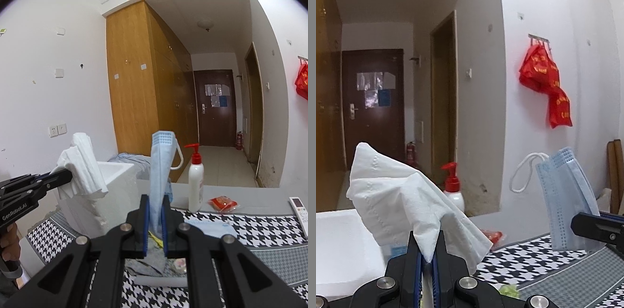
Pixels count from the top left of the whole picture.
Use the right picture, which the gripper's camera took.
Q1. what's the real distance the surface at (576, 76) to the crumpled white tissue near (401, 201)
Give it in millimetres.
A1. approx. 2004 millimetres

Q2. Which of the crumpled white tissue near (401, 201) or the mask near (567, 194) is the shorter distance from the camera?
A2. the crumpled white tissue

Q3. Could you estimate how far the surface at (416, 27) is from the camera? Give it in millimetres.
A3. approx. 3391 millimetres

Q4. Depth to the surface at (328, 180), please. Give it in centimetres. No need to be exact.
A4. approx. 182 centimetres

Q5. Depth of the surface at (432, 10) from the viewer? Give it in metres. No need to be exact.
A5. approx. 2.60 metres

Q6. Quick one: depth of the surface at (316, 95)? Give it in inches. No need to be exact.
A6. approx. 58 inches

